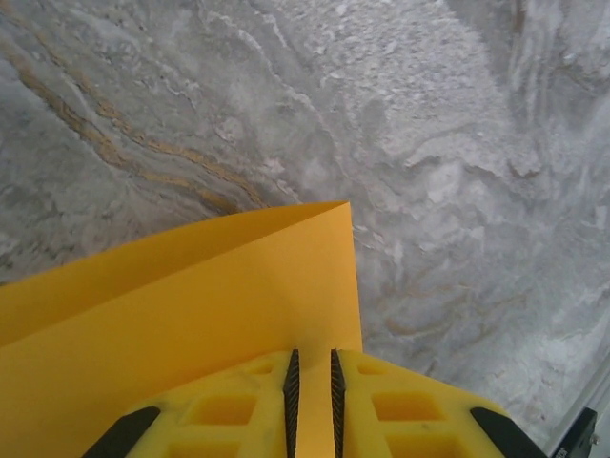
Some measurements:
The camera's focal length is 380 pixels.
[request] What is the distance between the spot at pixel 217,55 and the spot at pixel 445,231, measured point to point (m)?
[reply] 0.117 m
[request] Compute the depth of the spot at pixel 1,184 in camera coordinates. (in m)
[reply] 0.066 m
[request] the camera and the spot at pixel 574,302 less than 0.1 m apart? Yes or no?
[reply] no
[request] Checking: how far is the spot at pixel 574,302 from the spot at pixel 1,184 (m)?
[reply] 0.369 m
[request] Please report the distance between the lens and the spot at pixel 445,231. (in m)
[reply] 0.161 m
